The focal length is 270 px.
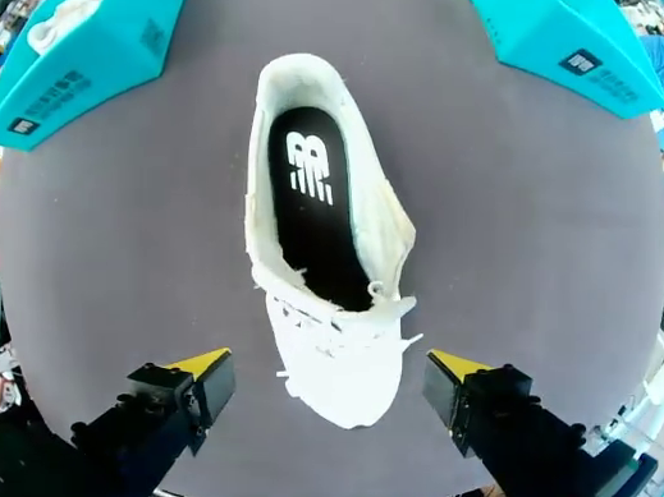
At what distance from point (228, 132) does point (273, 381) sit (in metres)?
0.254

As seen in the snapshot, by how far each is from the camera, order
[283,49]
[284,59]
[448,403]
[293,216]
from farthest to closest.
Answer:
1. [283,49]
2. [293,216]
3. [284,59]
4. [448,403]

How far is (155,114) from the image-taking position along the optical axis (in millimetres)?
227

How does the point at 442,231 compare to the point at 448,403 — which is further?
the point at 442,231

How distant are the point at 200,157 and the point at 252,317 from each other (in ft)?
0.542

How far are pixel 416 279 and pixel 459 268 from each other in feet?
0.155

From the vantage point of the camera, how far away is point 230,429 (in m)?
0.253

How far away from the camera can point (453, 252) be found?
0.242m

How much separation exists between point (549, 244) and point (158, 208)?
17.26 inches

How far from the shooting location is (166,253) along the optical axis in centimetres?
23.8

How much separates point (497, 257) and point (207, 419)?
0.914 feet

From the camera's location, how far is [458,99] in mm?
232

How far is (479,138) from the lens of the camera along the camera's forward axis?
0.770ft

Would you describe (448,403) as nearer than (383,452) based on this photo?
Yes

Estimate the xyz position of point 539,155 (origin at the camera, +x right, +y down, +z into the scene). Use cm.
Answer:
(24.6, -11.3, 23.6)

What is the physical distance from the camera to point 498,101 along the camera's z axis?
0.760 ft

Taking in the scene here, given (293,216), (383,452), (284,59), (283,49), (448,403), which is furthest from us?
(383,452)

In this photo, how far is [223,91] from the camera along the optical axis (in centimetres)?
22.8

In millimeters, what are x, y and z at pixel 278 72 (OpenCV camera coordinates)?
(-29, -95, 121)

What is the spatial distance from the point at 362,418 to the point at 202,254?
0.207m

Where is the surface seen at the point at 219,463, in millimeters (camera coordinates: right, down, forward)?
(-154, 293, 257)

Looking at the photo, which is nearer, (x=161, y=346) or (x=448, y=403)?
(x=448, y=403)

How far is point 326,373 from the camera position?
17.8 centimetres
